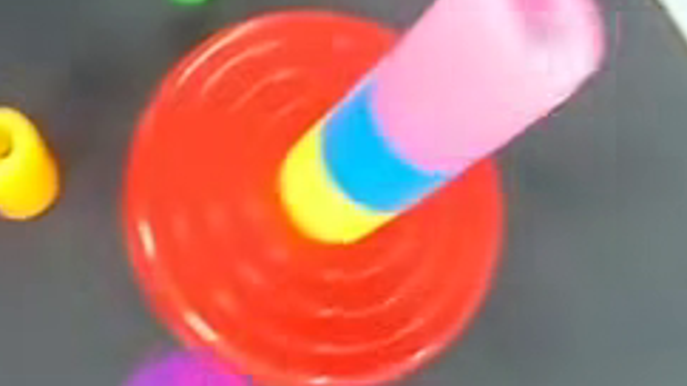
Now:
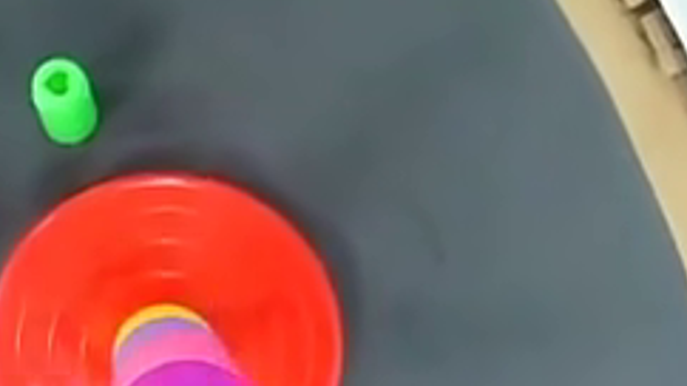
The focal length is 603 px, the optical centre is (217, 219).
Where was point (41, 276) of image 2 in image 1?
[188, 108]
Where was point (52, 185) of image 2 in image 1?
[178, 38]
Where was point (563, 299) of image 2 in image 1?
[653, 143]
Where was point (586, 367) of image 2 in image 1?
[686, 209]
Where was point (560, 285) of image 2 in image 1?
[648, 130]
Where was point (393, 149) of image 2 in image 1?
hidden
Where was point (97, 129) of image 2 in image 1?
out of view
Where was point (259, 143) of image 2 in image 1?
out of view
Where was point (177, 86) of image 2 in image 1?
out of view
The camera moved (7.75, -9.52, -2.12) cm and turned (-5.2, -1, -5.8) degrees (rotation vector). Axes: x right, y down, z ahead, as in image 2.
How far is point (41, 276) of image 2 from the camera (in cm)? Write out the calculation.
Same point in image 1: (188, 108)
Lens distortion: small
With the camera's turn undone = (188, 108) rotated by (5.2, 1, 5.8) degrees = (212, 49)
Disparity in y = 49 - 276 = -227 px
Pixels from centre = 49 - 219 = -170 px
Depth = (focal length * move down - pixels from centre * move ahead) / disparity = (603 * (-9.52) - (-170) * (-2.12)) / (-227) = (-5740.56 - 360.4) / (-227) = -6100.96 / (-227) = 26.9 cm
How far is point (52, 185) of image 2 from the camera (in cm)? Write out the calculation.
Same point in image 1: (178, 38)
Lens distortion: small
With the camera's turn undone = (178, 38) rotated by (5.2, 1, 5.8) degrees = (209, -26)
Disparity in y = -26 - 185 = -211 px
Pixels from centre = -26 - 219 = -245 px
Depth = (focal length * move down - pixels from centre * move ahead) / disparity = (603 * (-9.52) - (-245) * (-2.12)) / (-211) = (-5740.56 - 519.4) / (-211) = -6259.96 / (-211) = 29.7 cm
